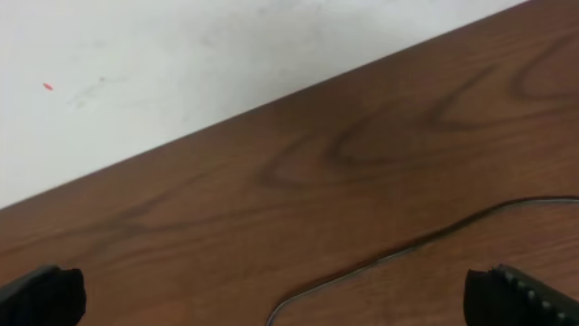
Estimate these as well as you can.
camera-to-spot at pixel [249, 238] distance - 477 mm.
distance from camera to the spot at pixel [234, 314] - 447 mm.
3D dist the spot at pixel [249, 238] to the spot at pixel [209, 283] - 66 mm.
